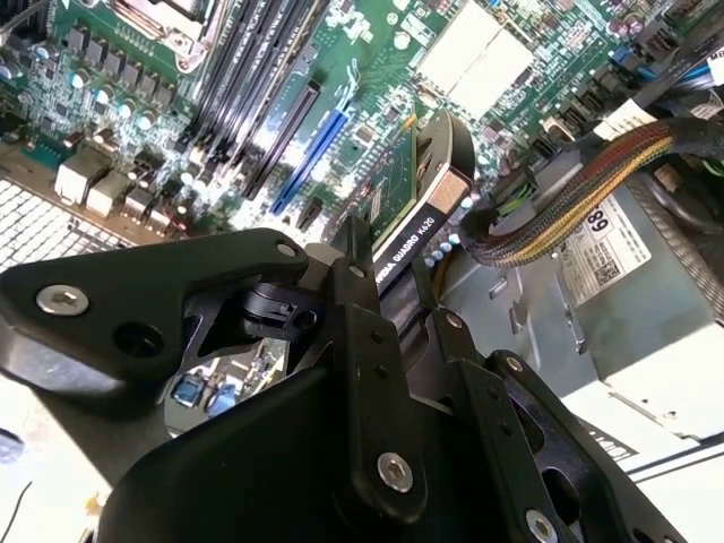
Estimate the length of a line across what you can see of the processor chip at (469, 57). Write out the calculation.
Real span ≈ 4.5 cm
Endpoints: (442, 34), (507, 88)
Span in the image = √((507 − 442)² + (88 − 34)²) = 85 px
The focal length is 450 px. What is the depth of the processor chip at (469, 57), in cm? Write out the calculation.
Distance = focal length × real span / span in the image = 450 × 4.5 / 85 = 23.8 cm
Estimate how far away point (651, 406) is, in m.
0.180
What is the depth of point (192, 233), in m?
0.326
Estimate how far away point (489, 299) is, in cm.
26.0
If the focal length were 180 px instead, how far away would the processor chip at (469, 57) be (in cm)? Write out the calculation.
Distance = focal length × real span / span in the image = 180 × 4.5 / 85 = 9.5 cm
